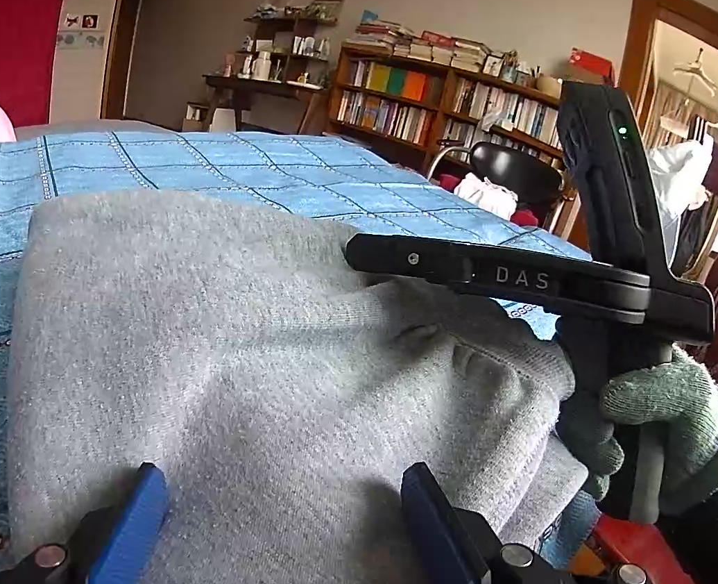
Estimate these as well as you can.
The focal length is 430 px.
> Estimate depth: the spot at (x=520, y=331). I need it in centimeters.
Maybe 19.4 centimeters.
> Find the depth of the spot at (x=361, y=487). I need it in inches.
Its depth is about 4.6 inches.
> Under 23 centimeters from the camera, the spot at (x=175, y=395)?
yes
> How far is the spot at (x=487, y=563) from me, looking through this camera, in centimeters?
The depth is 7.2 centimeters.
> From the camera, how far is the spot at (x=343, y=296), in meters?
About 0.188 meters from the camera.
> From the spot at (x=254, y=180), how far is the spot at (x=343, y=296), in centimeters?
My estimate is 48.7 centimeters.
